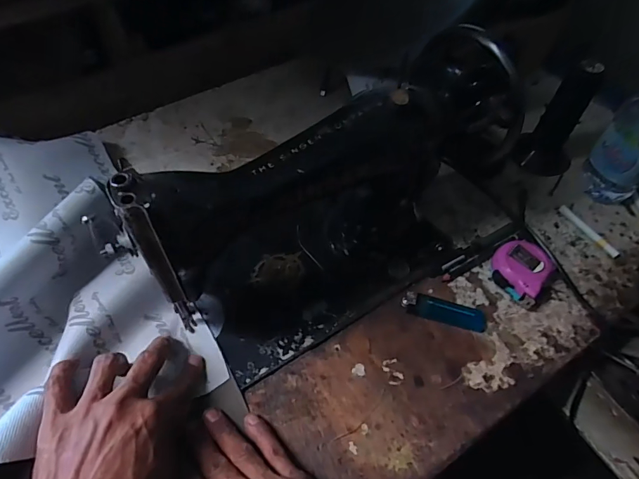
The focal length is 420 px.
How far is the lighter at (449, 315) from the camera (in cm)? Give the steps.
Edges: (401, 300), (487, 324)
Actual size ≈ 9.3 cm
Apparent size = sqrt((487 - 401)^2 + (324 - 300)^2) = 89 px
Distance from the camera = focal length * actual size / apparent size = 420 * 9.3 / 89 = 43.9 cm
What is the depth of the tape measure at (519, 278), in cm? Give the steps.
Edges: (494, 252), (544, 285)
Actual size ≈ 6.5 cm
Apparent size = sqrt((544 - 494)^2 + (285 - 252)^2) = 60 px
Distance from the camera = focal length * actual size / apparent size = 420 * 6.5 / 60 = 45.5 cm
